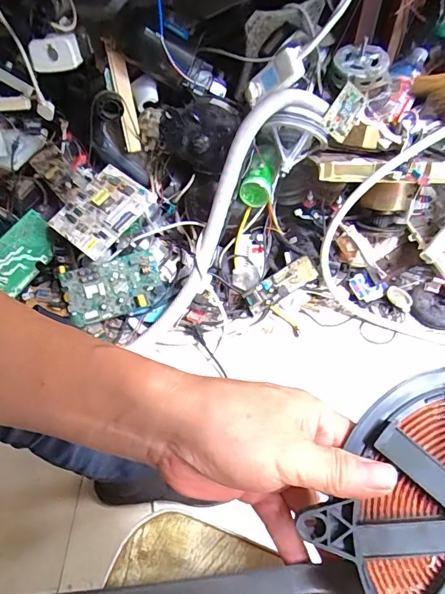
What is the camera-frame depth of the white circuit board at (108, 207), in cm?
90.0
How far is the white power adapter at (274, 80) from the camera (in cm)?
81.6
